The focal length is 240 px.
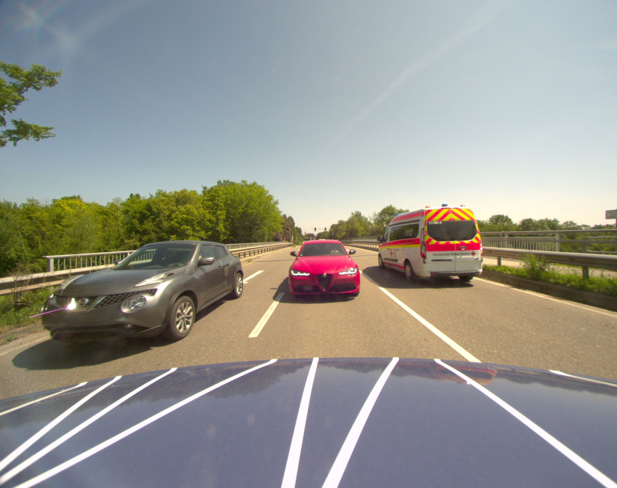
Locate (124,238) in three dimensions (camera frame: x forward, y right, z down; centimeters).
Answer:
(4006, -3024, -94)

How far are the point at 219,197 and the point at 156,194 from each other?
29508 millimetres

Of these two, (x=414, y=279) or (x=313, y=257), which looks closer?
(x=414, y=279)

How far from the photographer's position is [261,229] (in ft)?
194

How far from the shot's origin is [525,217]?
71082 mm

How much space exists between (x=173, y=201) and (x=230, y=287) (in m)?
43.6

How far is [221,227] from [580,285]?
43465 mm

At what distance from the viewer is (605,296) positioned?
4612 millimetres

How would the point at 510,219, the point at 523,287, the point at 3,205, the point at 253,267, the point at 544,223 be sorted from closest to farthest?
the point at 523,287
the point at 253,267
the point at 3,205
the point at 510,219
the point at 544,223

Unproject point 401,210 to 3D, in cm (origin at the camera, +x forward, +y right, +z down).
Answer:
(5539, 2209, -796)

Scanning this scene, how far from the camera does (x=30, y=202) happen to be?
55.7 m

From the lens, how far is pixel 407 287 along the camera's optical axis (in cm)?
728

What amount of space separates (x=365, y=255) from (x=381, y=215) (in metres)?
38.7

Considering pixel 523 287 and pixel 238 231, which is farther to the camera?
pixel 238 231

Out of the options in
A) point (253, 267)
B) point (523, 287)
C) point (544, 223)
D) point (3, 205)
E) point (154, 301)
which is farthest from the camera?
point (544, 223)

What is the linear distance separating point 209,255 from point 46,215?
61.6 meters

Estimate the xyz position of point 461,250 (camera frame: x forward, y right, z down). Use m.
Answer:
(5.27, 3.49, 0.14)

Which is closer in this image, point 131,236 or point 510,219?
point 131,236

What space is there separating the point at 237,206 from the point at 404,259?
53283 millimetres

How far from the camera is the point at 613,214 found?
26.9ft

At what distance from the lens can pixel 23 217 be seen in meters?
49.3

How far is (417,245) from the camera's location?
6713 mm

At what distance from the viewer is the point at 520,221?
75.2 m
